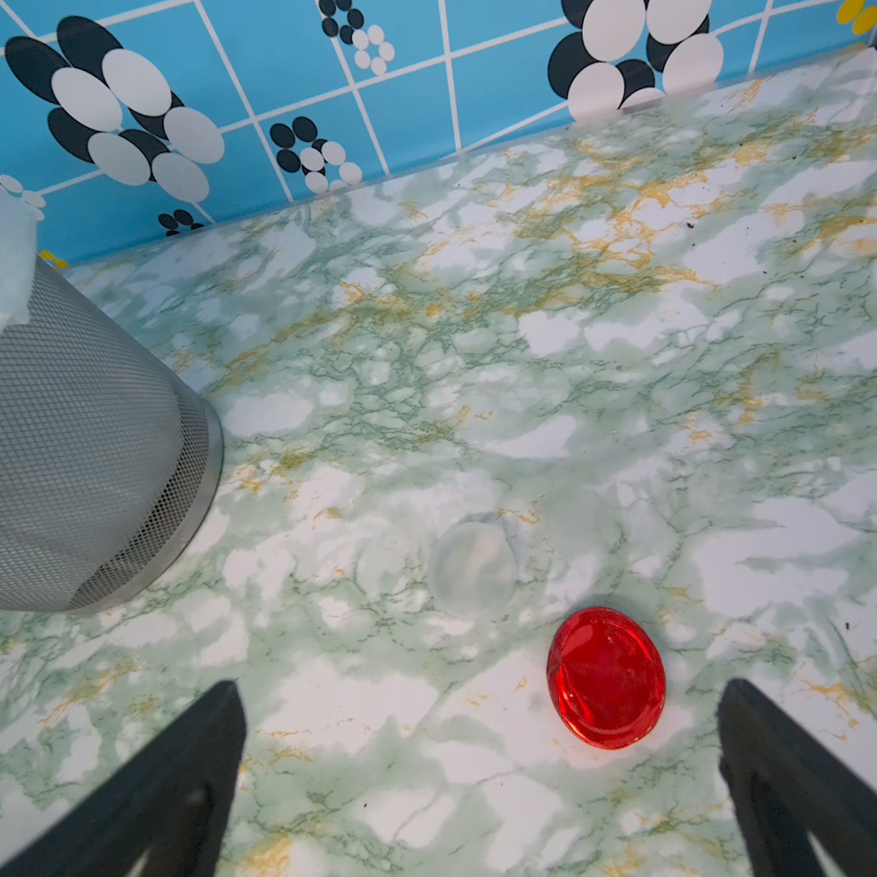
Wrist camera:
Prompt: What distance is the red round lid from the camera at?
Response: approximately 10.4 inches

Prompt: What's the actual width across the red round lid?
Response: approximately 2.4 inches

